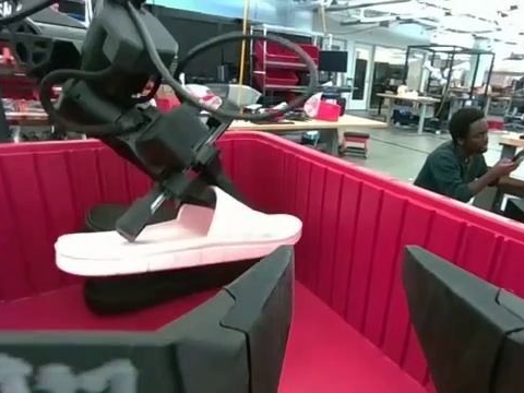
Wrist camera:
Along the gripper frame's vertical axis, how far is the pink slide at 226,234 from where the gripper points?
Down: 11.4 cm
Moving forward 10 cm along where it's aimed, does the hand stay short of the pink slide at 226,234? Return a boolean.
True
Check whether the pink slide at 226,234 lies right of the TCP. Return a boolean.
False
